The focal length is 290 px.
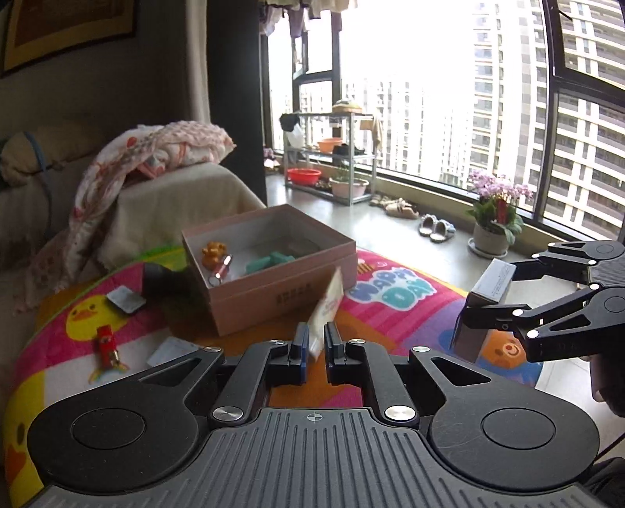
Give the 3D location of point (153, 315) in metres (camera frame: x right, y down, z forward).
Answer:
(-0.216, 0.077, 0.350)

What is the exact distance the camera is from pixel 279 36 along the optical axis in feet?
8.707

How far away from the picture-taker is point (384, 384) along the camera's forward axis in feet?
0.240

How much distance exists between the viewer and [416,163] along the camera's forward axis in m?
2.319

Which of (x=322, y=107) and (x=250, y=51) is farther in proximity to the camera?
(x=322, y=107)

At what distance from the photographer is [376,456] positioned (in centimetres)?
4.9

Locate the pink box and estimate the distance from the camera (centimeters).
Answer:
(270, 281), 32.5 centimeters

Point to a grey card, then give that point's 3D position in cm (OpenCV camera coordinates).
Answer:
(125,299), at (-28.0, 6.1, 37.0)

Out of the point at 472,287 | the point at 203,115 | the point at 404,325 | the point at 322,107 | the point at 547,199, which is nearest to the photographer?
the point at 404,325

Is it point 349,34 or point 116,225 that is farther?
point 349,34

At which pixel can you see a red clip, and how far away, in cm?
[108,346], 27.7 cm

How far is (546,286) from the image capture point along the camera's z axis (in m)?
1.272

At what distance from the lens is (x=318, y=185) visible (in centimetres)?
272.1

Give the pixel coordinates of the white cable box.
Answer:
[492, 279]

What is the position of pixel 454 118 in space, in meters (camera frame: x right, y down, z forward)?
(1.116, -1.105, 1.935)

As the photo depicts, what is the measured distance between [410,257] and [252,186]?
0.969 metres

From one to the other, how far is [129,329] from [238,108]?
98.8cm

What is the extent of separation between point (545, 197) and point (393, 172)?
1298mm

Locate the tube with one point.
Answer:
[328, 305]

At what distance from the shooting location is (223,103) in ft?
3.194

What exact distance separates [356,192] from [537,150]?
1.505 metres

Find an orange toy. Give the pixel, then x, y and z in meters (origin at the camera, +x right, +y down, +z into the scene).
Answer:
(213, 252), at (-0.155, -0.009, 0.438)

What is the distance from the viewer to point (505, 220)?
143.8 cm
